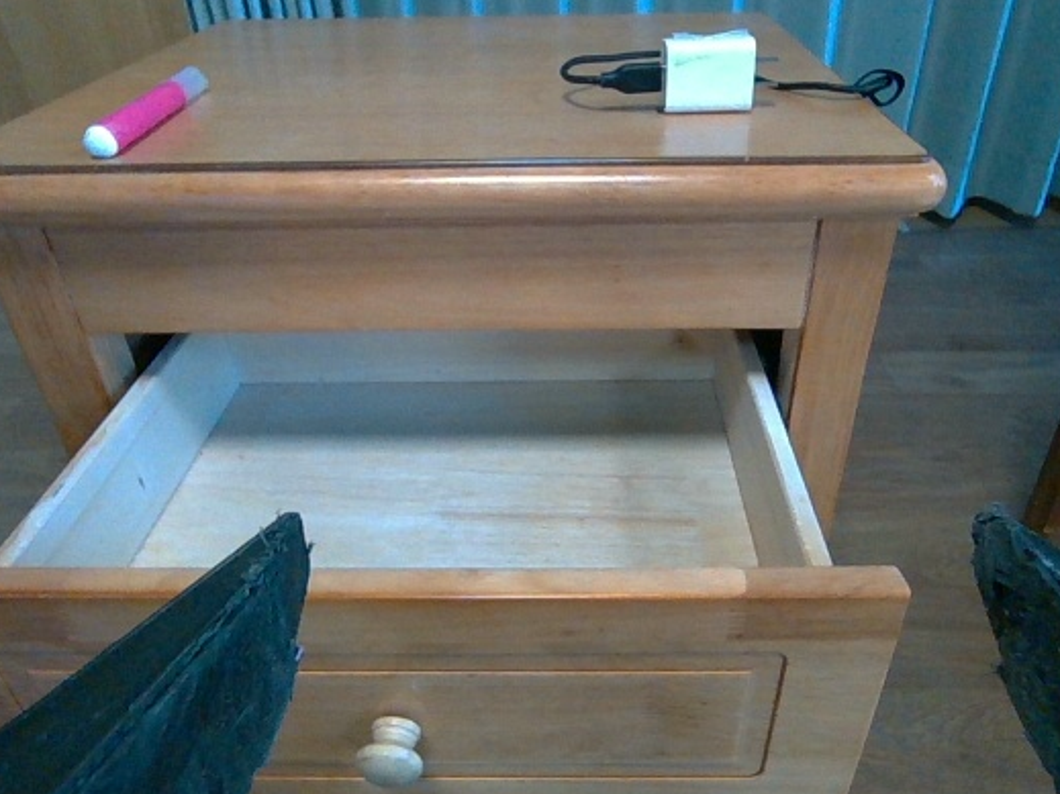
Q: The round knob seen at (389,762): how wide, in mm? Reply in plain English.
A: Roughly 21 mm.
